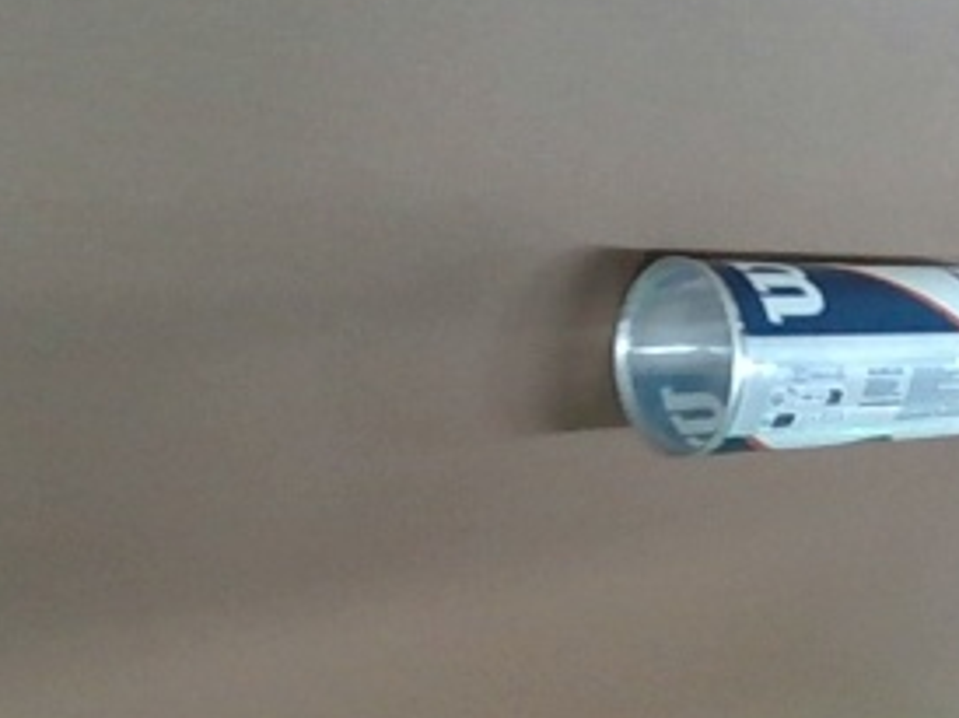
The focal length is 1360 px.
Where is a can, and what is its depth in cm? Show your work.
Position in the image: (743, 355)
Edges: (848, 264), (848, 443)
Size in pixels = 443 - 264 = 179 px
Real size: about 7.0 cm
Distance = focal length * real size / size in pixels = 1360 * 7.0 / 179 = 53.2 cm
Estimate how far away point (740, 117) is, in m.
0.52
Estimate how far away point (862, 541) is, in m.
0.68
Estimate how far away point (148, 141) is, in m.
0.40
